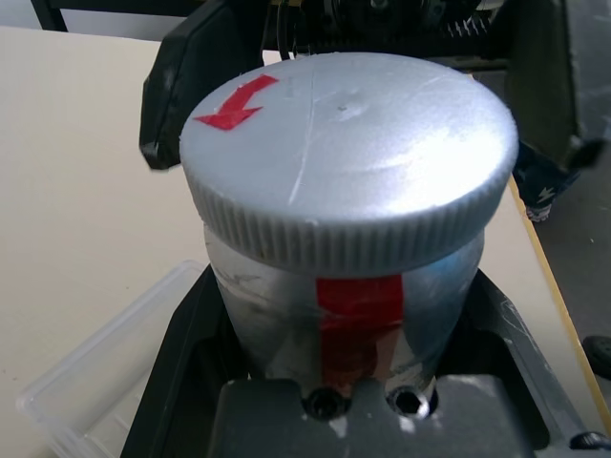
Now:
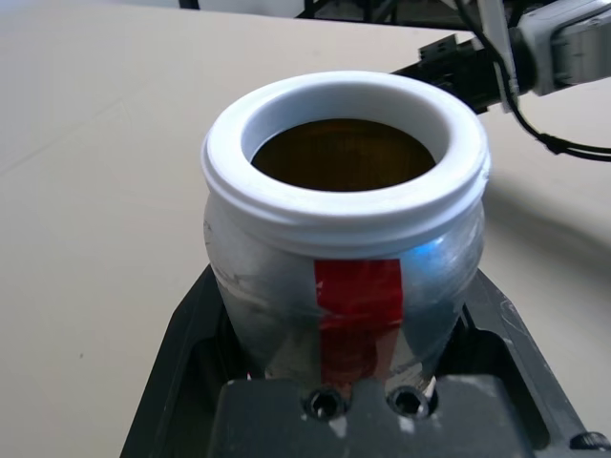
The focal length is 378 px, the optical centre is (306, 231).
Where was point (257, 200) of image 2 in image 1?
moved
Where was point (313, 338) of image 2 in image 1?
on the gripper
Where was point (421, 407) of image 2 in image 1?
on the gripper
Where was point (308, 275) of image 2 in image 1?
moved
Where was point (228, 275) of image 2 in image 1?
on the gripper
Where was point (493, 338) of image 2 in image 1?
on the gripper
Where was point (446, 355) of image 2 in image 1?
on the gripper
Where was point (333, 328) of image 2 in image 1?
on the gripper
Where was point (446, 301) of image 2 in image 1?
on the gripper
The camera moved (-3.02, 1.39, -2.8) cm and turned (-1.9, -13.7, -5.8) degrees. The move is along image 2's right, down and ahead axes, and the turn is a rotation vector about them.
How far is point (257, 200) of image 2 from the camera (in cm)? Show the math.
In image 1: it moved, so can't triangulate
Depth: about 5.9 cm
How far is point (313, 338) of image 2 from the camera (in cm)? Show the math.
In image 1: it moves with the camera, so can't triangulate
Depth: about 6.8 cm
